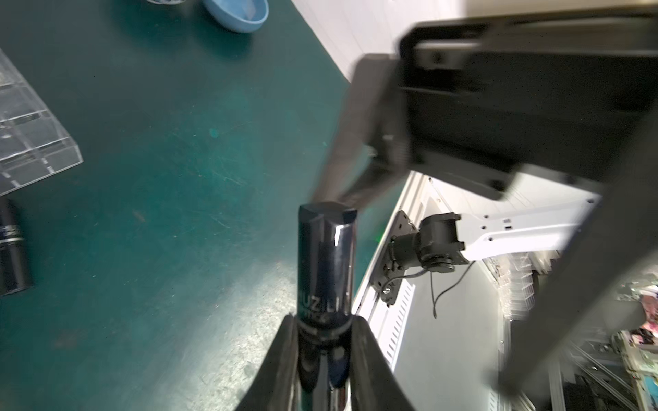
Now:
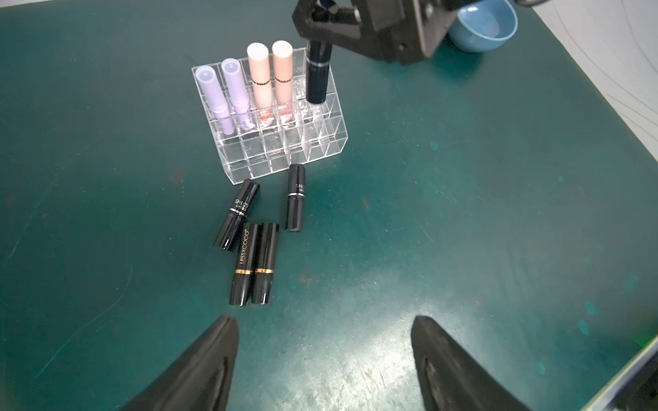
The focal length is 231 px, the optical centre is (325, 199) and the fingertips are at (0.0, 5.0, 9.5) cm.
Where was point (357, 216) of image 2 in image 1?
[131, 234]
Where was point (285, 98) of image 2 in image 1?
out of view
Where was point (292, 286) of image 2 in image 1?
[41, 361]
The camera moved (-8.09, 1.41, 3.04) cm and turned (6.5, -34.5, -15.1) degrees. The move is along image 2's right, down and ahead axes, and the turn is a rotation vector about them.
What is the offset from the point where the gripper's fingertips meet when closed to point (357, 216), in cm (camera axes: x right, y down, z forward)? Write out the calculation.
Same point in image 1: (131, 234)
Lens distortion: small
With the camera's turn undone = (131, 234) rotated by (-6.5, 34.5, 15.1) degrees = (296, 226)
Parallax in x = 296 - 357 = -61 px
Pixels from centre = 296 - 325 = -29 px
Depth = (focal length * move right - pixels from centre * move ahead) / parallax = (231 * (-8.09) - (-29) * 3.04) / (-61) = (-1868.79 - (-88.16)) / (-61) = -1780.63 / (-61) = 29.2 cm
Right of the camera: about 4.1 cm
Down from the camera: about 2.0 cm
Offset = (right, down, depth) - fingertips = (4.1, 2.0, 29.2) - (0.0, 5.0, 9.5) = (4.1, -3.0, 19.7) cm
Would the fingertips close on that exact spot? no
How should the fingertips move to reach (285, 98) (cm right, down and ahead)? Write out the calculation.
Same point in image 1: out of view, so can't triangulate
Estimated depth: about 22.0 cm
Right of the camera: about -3.8 cm
Down from the camera: about -9.0 cm
Offset = (right, down, depth) - fingertips = (-3.8, -9.0, 22.0) - (0.0, 5.0, 9.5) = (-3.8, -14.0, 12.5) cm
Would the fingertips close on that exact spot? no
